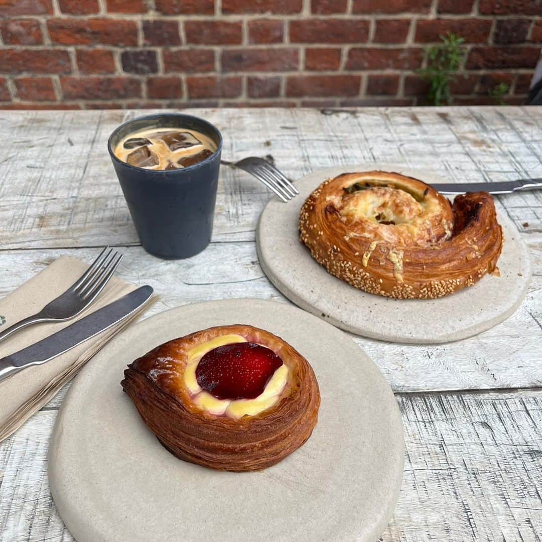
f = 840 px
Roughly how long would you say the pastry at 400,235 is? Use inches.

5.4

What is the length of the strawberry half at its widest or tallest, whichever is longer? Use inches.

1.9

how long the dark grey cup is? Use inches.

3.8

